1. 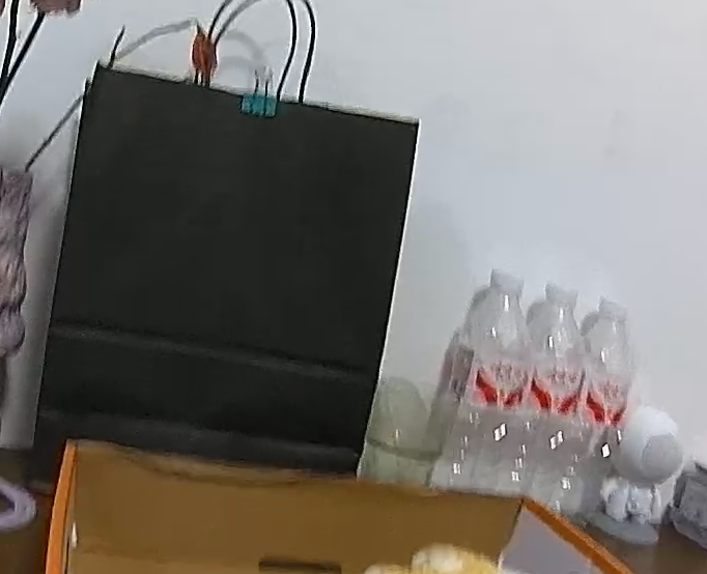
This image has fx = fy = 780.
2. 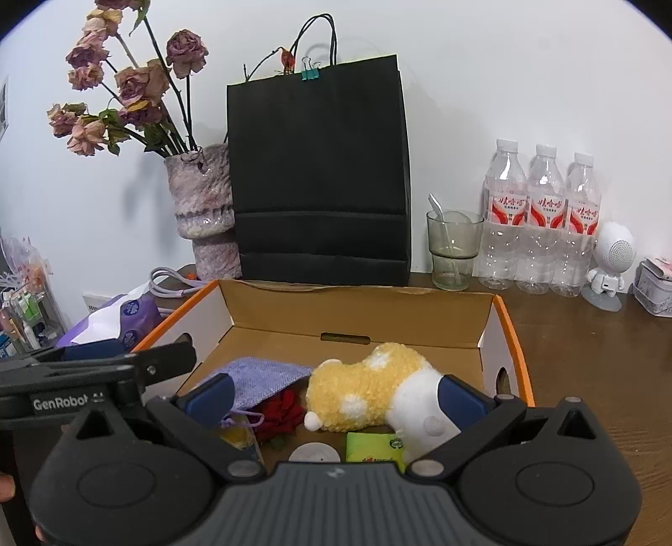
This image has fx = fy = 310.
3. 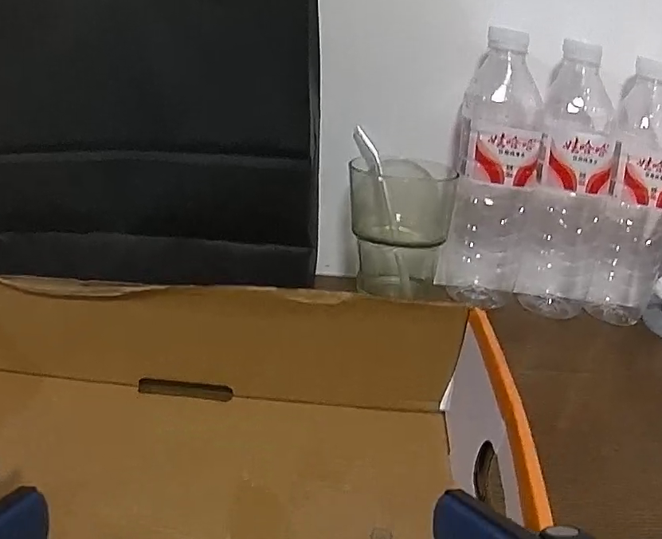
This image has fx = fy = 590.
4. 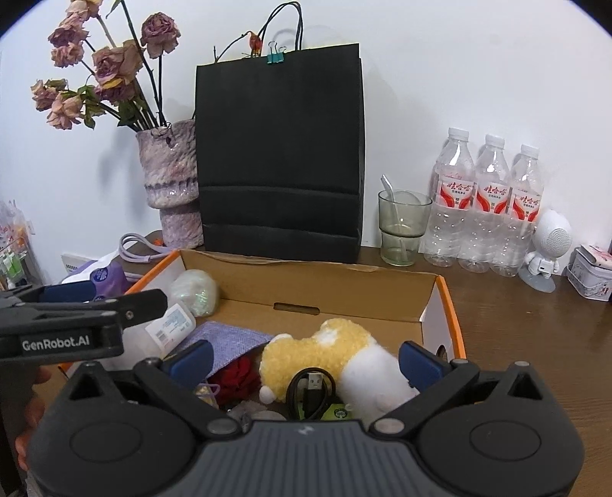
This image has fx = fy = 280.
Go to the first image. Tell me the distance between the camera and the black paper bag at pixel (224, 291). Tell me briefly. 57 cm, roughly.
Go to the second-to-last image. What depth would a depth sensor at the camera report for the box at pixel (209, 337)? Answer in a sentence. I'd say 32 cm.
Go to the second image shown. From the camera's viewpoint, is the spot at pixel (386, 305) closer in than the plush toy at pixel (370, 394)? nope
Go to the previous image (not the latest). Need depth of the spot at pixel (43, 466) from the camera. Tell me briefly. 27 cm, roughly.
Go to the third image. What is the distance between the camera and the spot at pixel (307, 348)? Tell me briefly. 33 cm from the camera.
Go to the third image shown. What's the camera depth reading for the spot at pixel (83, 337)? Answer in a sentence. That's 33 cm.
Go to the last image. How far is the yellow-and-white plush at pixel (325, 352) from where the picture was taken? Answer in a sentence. I'd estimate 22 cm.
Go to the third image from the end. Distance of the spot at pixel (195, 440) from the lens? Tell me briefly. Looks like 6 cm.
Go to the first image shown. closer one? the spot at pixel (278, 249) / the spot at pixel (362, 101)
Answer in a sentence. The spot at pixel (278, 249) sits closer.
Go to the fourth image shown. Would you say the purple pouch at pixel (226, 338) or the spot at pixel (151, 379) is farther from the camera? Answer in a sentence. The purple pouch at pixel (226, 338) lies farther out.
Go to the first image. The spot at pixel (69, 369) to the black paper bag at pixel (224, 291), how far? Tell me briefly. Looks like 13 cm.
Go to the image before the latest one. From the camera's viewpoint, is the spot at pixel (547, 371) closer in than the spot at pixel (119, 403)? nope
